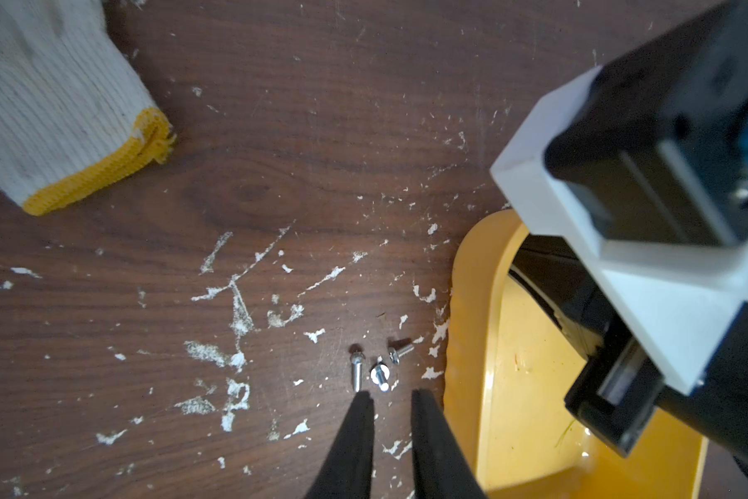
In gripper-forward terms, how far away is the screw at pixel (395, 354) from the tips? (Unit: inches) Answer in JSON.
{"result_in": 2.8}

